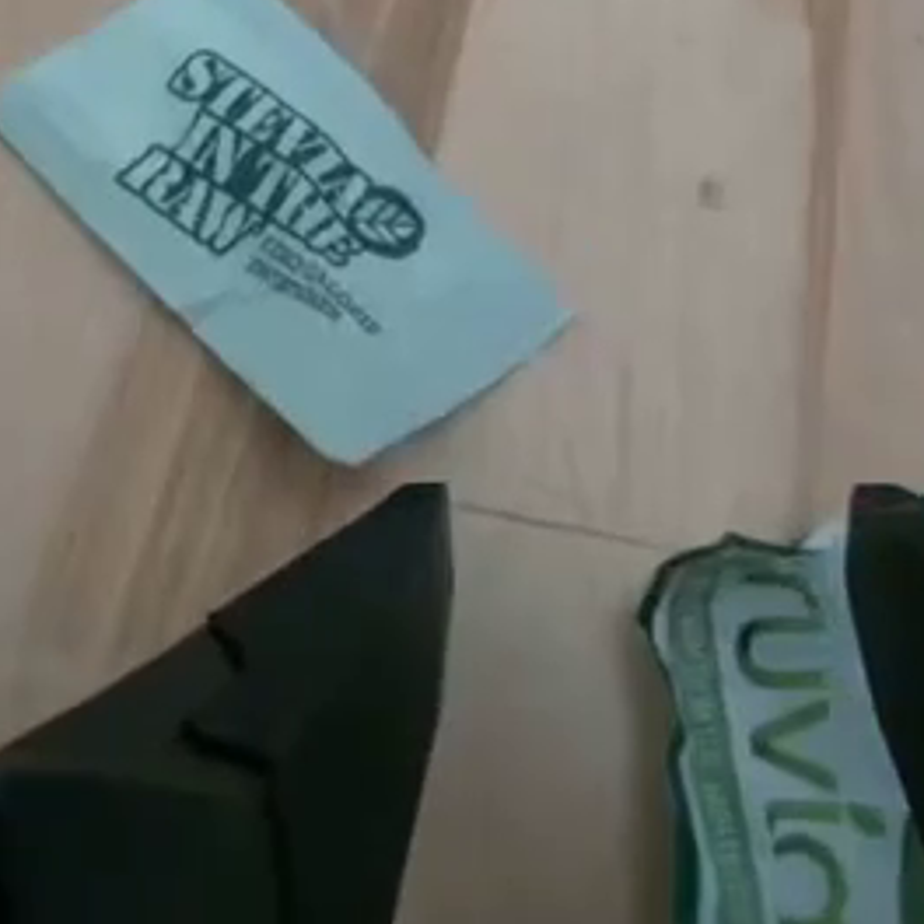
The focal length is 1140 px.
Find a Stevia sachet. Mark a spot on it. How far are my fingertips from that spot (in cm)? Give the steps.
Where the fingertips would meet: at (647, 529), depth ≈ 10.9 cm
Stevia sachet: at (274, 250), depth ≈ 12.2 cm
Forward = object depth − fingertip depth = 12.2 − 10.9 = 1.3 cm
Right of the fingertips ≈ -3.9 cm
Down from the fingertips ≈ -2.8 cm
Straight-line distance = √(forward² + right² + down²) = √(1.3² + (-3.9)² + (-2.8)²) = 5.0 cm
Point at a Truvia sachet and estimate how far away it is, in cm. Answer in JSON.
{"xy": [771, 754], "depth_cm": 10.8}
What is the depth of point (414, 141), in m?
0.131
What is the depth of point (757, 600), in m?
0.114
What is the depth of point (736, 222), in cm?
13.3
